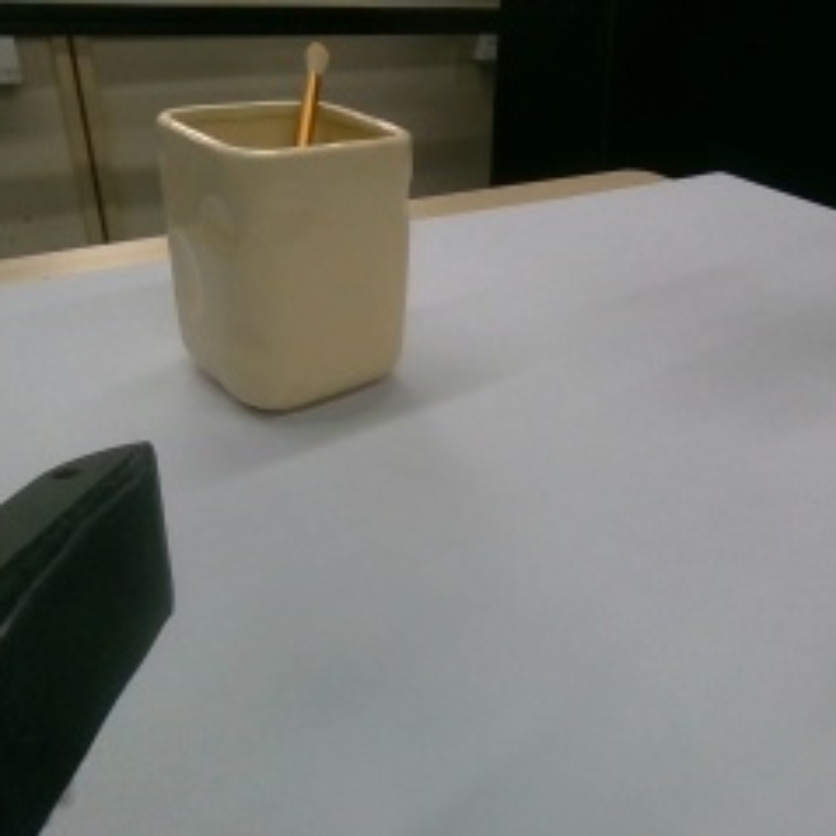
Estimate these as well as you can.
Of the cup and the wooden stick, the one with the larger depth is the wooden stick.
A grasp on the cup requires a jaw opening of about 99 millimetres.
